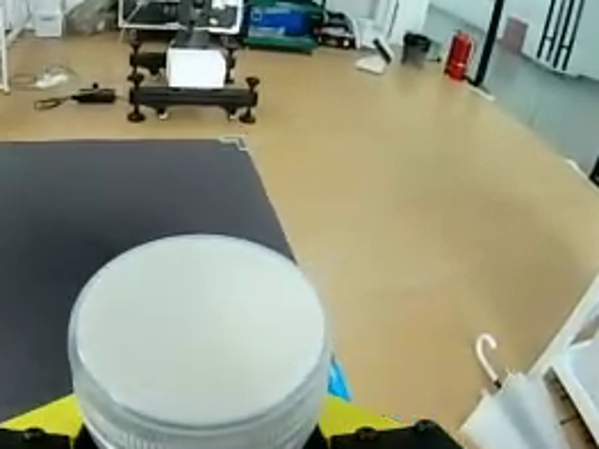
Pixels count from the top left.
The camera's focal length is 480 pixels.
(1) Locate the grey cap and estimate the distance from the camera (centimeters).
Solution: (197, 356), 7.1 cm
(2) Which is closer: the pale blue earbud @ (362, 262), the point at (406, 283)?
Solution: I'd need a view that shows the pale blue earbud, and this one doesn't.
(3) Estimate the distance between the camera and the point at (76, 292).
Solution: 42.0 cm
